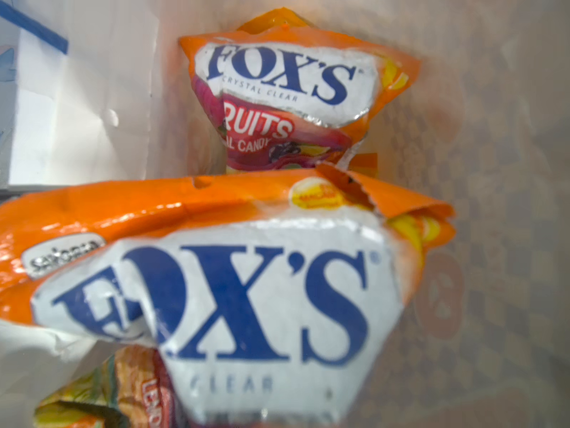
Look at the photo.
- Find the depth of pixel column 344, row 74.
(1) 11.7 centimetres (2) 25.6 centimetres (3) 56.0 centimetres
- (1)
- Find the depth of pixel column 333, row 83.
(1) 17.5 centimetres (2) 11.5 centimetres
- (2)
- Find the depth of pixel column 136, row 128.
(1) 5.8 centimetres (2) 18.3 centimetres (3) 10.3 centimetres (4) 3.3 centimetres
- (3)
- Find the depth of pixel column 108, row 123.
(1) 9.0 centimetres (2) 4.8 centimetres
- (1)
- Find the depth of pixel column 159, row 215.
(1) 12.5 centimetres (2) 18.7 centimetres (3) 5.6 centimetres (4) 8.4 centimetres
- (3)
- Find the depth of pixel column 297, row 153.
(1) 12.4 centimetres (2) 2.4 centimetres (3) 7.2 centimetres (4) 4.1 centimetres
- (1)
